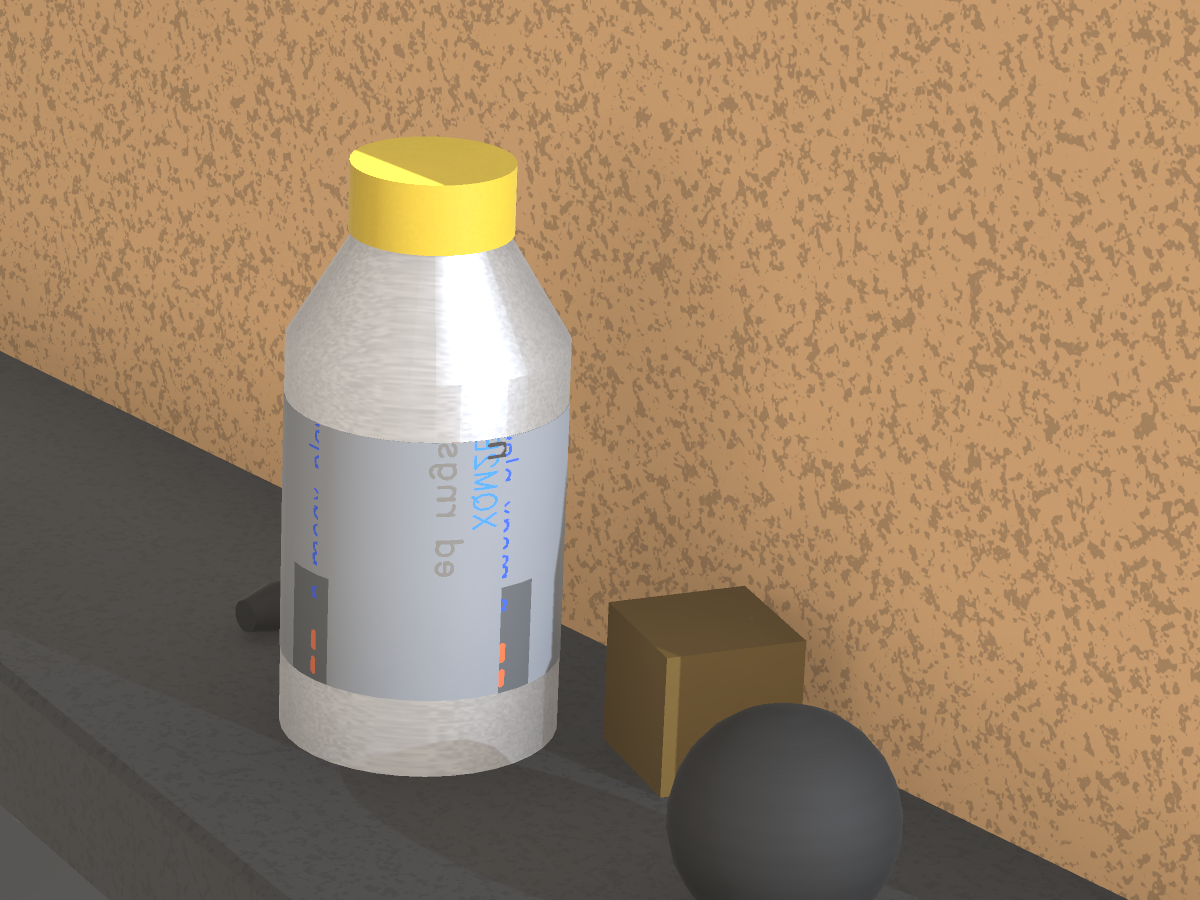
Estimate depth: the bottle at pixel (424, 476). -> Maybe 80.2 centimetres.
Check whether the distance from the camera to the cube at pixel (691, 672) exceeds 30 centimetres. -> Yes
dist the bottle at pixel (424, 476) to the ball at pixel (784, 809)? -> That's roughly 10.0 centimetres.
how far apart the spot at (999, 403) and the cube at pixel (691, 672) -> Around 7.6 centimetres.
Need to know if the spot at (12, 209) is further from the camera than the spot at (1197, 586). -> Yes
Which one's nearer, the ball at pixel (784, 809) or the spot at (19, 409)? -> Pretty sure it's the ball at pixel (784, 809).
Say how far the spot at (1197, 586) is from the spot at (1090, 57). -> It's about 9.0 centimetres.
